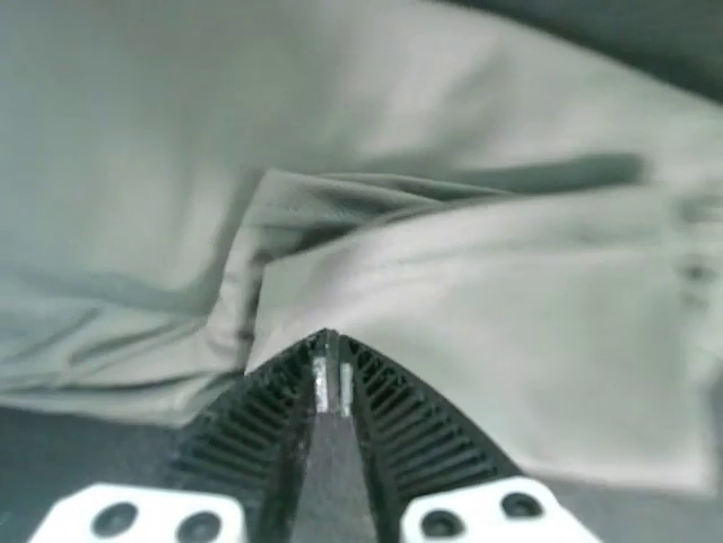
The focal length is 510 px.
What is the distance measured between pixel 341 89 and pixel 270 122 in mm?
25

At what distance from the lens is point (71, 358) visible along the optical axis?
0.18 metres

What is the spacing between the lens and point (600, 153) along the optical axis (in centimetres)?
15.9

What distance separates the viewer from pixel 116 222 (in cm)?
16.9

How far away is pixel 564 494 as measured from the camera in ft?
0.65

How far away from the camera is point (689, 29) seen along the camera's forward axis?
147mm

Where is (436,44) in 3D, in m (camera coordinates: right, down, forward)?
(0.018, -0.066, 0.148)

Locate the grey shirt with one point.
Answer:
(476, 283)

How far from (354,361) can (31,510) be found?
6.66 inches

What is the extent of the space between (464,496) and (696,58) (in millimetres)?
145

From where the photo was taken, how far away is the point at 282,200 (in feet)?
0.52

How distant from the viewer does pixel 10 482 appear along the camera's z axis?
0.20 metres

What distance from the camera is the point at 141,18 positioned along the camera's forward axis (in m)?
0.15

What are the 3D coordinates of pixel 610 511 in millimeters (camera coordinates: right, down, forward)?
(94, 96, 204)

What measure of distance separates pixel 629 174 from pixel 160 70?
14.7cm
